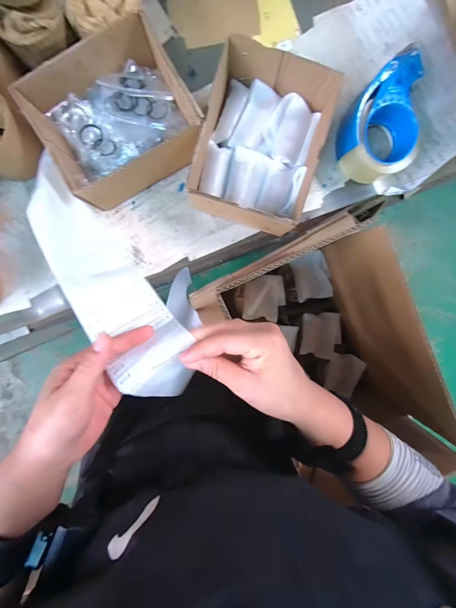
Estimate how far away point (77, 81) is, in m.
0.32
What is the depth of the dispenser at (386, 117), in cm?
40.1
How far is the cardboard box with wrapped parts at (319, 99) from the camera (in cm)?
38.5
